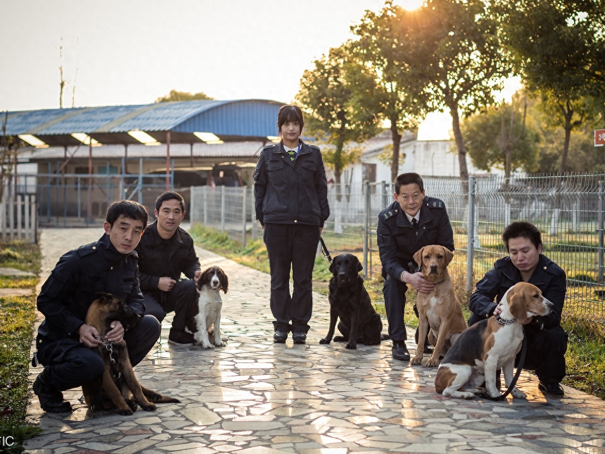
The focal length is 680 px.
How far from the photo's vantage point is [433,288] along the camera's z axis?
608 cm

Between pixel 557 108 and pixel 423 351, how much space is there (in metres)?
22.2

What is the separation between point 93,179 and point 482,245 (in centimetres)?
3156

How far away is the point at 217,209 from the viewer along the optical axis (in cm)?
2344

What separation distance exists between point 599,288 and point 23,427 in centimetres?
609

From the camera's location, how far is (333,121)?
34.1 metres

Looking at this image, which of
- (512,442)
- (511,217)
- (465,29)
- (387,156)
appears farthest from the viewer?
(387,156)

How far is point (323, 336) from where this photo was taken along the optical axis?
7824 mm

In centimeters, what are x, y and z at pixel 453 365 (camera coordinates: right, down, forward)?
(113, 104, 510)

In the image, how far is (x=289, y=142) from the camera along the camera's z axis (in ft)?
23.9

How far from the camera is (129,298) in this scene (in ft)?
16.3

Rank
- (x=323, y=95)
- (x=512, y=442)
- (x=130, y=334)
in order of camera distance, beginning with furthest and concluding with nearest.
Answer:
(x=323, y=95), (x=130, y=334), (x=512, y=442)

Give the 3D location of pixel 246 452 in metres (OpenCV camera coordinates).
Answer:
(-0.32, 1.28, 3.85)

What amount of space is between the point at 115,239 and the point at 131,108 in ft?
112

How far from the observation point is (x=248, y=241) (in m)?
19.7

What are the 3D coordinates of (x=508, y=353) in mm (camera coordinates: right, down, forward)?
(1509, 926, 4982)

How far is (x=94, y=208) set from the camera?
35908 mm

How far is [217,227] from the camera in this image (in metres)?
23.5

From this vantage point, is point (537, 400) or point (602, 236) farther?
point (602, 236)

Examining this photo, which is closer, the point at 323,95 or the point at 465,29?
the point at 465,29

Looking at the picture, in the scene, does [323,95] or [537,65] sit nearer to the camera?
[537,65]

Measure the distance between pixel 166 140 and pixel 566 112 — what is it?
18435 mm

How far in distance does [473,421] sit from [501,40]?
1709 cm
